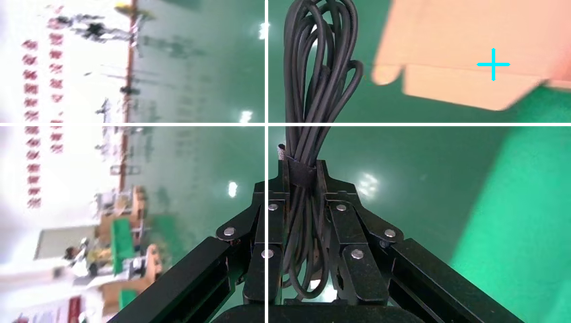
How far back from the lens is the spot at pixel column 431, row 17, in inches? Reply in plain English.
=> The depth of the spot at pixel column 431, row 17 is 16.9 in.
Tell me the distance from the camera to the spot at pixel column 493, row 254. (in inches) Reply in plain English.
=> In camera coordinates, the spot at pixel column 493, row 254 has a depth of 15.3 in.
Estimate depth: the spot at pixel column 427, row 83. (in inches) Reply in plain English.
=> The spot at pixel column 427, row 83 has a depth from the camera of 17.5 in.
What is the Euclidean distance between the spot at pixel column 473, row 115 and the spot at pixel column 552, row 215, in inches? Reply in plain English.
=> The distance of the spot at pixel column 473, row 115 from the spot at pixel column 552, row 215 is about 6.0 in.
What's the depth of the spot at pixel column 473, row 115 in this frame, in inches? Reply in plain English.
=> In this image, the depth of the spot at pixel column 473, row 115 is roughly 15.8 in.
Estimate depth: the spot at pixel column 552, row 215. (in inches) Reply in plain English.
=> The spot at pixel column 552, row 215 is at a depth of 13.4 in.
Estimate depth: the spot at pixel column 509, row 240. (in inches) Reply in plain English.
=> The scene depth at the spot at pixel column 509, row 240 is 14.8 in.
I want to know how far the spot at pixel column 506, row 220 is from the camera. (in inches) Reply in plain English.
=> Measured from the camera, the spot at pixel column 506, row 220 is 14.8 in away.
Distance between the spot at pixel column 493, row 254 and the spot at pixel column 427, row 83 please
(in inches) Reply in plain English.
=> As the crow flies, the spot at pixel column 493, row 254 to the spot at pixel column 427, row 83 is 10.1 in.
